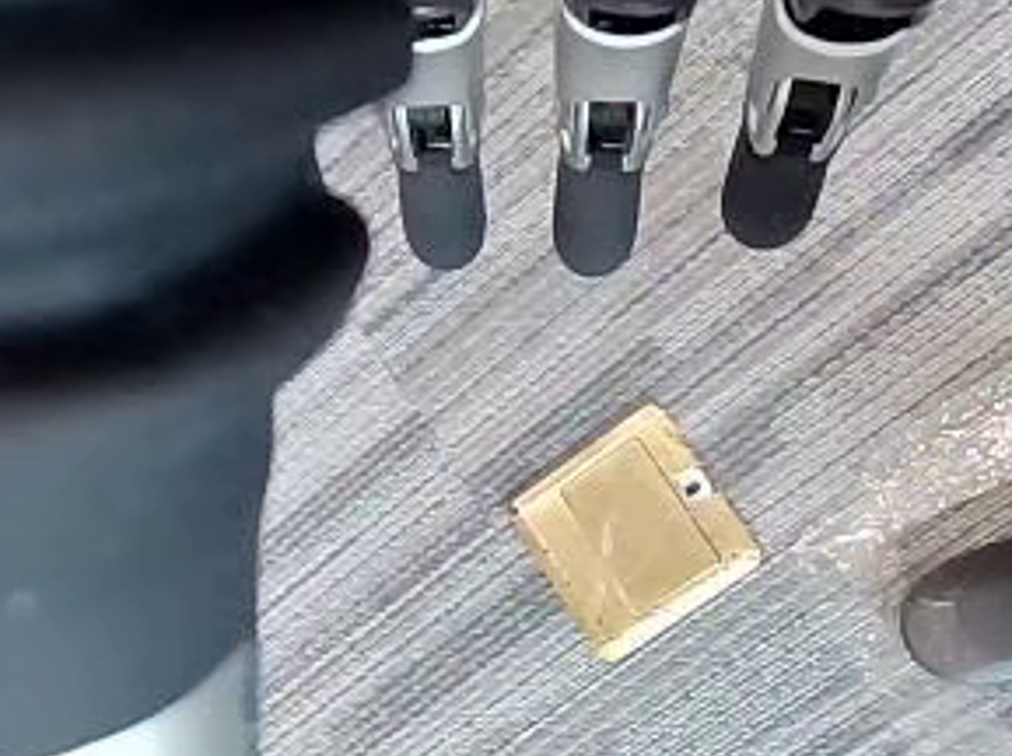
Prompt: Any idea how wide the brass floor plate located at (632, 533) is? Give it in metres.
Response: It measures about 0.114 metres.

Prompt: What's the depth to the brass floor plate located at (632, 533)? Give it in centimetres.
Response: Roughly 61.6 centimetres.

